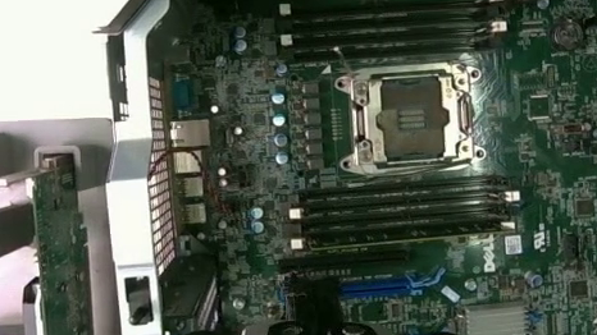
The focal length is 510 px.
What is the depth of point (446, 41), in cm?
34.8
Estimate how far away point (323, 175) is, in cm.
35.1
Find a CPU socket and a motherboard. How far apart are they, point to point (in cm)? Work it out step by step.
CPU socket: pixel (410, 119), depth: about 34.8 cm
Motherboard: pixel (402, 145), depth: about 34.8 cm
Gap in the image plane: about 1.8 cm
Depth gap = 34.8 - 34.8 = 0.0 cm
Straight-line distance = sqrt(gap in the image plane^2 + depth gap^2) = sqrt(1.8^2 + 0.0^2) = 1.8 cm
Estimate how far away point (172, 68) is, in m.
0.336
